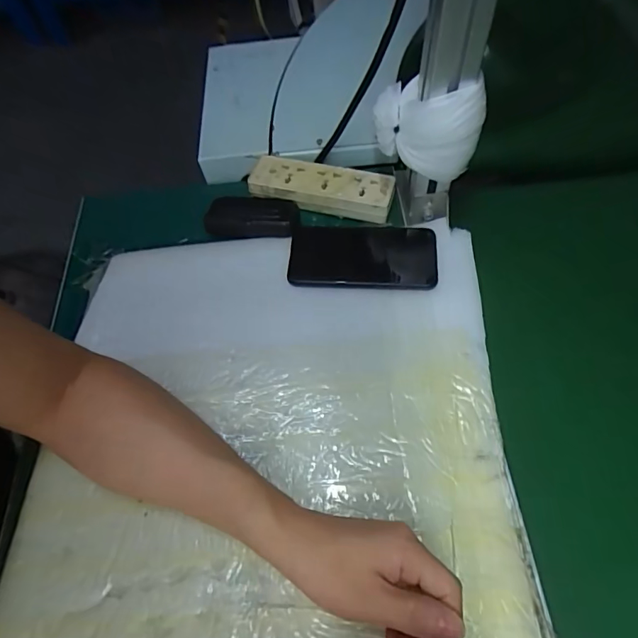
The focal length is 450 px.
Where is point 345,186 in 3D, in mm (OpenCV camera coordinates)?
(31, -155, 523)

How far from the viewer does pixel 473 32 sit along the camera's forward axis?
1.121 ft

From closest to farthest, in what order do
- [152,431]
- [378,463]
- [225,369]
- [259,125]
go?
[152,431], [378,463], [225,369], [259,125]

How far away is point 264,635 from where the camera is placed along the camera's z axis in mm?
336

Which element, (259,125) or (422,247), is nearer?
(422,247)

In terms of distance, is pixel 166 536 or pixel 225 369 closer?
pixel 166 536

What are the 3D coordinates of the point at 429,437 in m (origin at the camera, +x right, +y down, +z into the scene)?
(0.097, 0.103, 0.391)

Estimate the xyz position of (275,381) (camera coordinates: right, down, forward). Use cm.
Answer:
(-4.2, 6.0, 43.1)

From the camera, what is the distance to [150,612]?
345 mm

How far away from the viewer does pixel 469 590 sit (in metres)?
0.34

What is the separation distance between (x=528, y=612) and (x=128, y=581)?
30.8 cm

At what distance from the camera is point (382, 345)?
0.44 m

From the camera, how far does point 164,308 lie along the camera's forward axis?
0.48m

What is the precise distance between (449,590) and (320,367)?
213 mm

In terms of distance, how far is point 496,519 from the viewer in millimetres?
359

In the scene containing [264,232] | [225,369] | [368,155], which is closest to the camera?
[225,369]

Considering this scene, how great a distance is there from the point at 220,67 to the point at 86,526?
632 mm

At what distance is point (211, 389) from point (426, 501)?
8.55 inches

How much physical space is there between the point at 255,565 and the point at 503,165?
0.55 meters

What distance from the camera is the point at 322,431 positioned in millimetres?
404

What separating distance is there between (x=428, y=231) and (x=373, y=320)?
12.4 cm

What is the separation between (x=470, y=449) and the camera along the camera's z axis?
0.38 meters

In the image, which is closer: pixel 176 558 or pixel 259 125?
pixel 176 558
